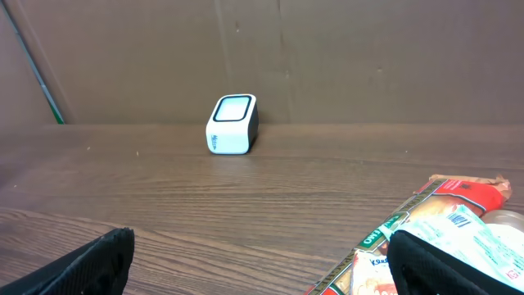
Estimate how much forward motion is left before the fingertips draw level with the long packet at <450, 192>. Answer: 18 centimetres.
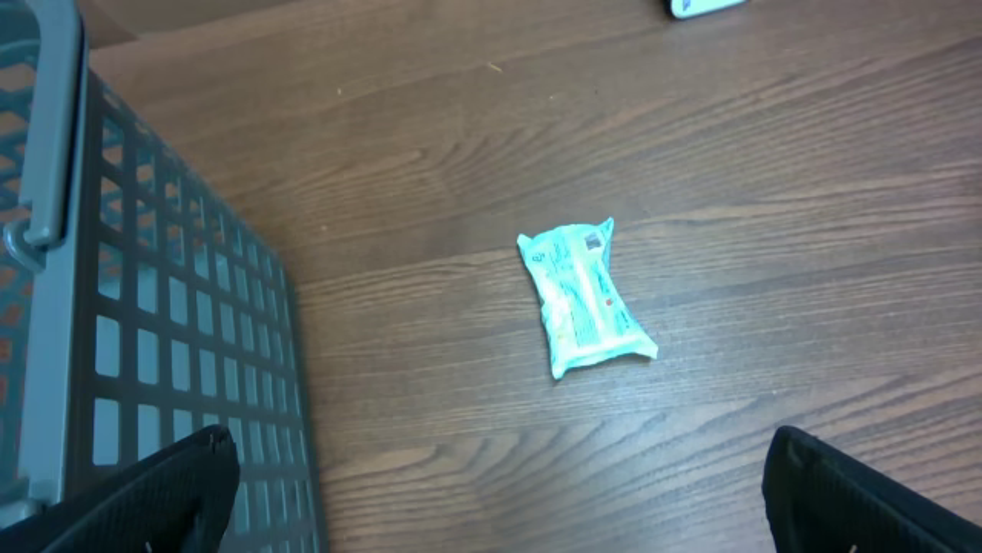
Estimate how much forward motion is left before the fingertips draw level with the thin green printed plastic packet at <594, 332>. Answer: 26 centimetres.
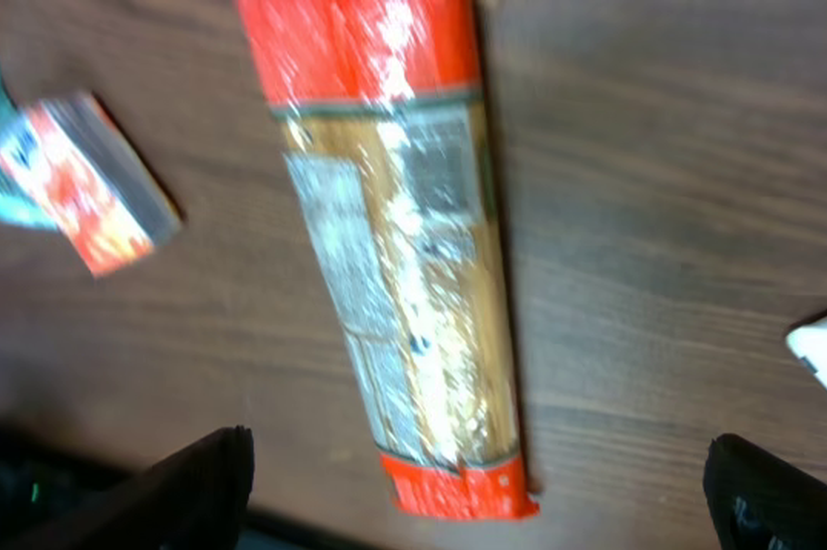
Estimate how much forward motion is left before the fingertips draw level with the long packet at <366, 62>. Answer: 11 centimetres.
